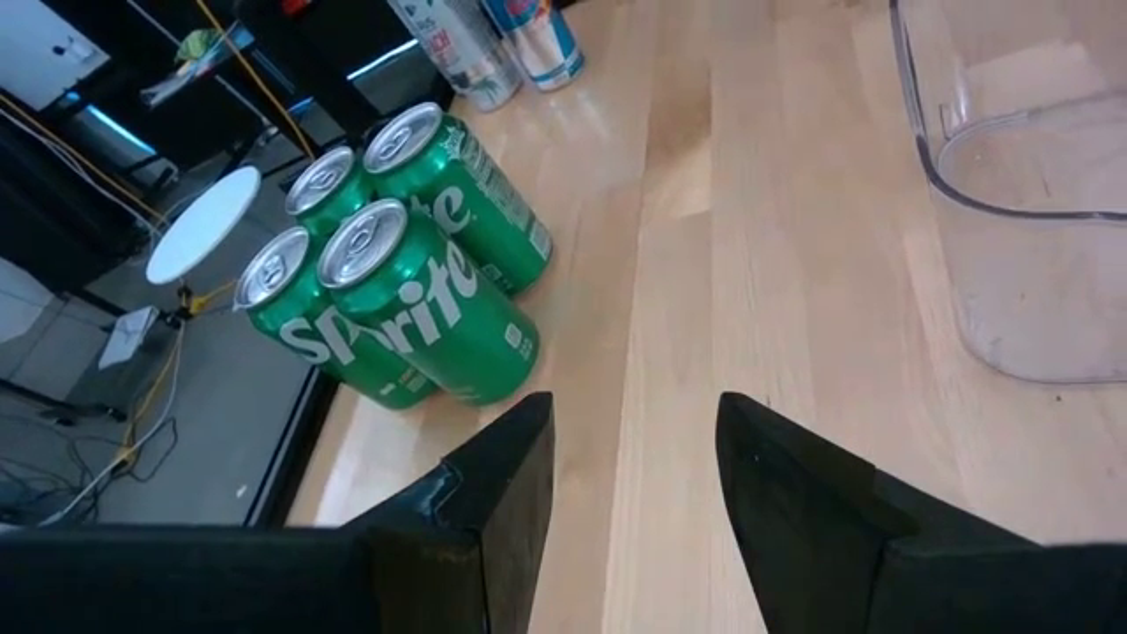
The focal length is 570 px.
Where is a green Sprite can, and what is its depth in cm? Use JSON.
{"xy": [284, 300], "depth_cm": 29.8}
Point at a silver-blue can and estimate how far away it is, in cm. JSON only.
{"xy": [537, 50], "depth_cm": 50.7}
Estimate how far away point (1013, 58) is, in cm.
29.3
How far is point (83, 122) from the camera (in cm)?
403.8
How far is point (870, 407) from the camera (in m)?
0.23
